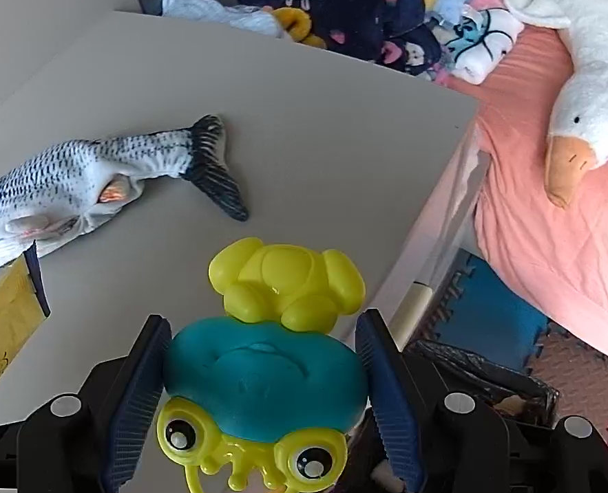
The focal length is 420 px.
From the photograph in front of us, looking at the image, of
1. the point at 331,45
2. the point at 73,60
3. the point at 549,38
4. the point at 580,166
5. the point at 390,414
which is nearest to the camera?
the point at 390,414

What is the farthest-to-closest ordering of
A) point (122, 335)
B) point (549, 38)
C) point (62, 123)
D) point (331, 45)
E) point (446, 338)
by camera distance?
point (446, 338) → point (549, 38) → point (331, 45) → point (62, 123) → point (122, 335)

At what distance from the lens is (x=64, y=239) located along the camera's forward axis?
9.95 inches

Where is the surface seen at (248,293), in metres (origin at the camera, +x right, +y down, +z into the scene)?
(-0.014, 0.012, 0.109)

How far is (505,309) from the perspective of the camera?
3.157 feet

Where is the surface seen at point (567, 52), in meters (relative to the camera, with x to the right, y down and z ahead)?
(0.582, -0.399, 0.713)

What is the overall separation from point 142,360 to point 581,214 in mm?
742

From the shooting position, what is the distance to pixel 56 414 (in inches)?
2.73

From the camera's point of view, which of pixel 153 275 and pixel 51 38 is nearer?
pixel 153 275

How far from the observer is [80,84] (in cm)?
39.0

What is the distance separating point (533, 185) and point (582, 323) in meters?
0.40

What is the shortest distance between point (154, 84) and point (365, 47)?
27.3 cm

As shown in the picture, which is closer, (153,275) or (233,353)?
(233,353)

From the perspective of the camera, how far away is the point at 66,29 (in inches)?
17.25

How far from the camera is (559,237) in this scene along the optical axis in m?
0.68

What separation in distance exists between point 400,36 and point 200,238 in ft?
1.42

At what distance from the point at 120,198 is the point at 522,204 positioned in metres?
0.67

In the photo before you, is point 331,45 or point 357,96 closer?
point 357,96

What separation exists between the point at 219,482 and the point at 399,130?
0.26 metres

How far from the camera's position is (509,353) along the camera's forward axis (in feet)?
2.98

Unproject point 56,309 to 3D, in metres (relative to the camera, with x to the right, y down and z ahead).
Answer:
(-0.166, 0.046, 0.251)

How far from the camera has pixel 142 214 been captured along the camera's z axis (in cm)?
28.3

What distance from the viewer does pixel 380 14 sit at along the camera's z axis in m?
0.47
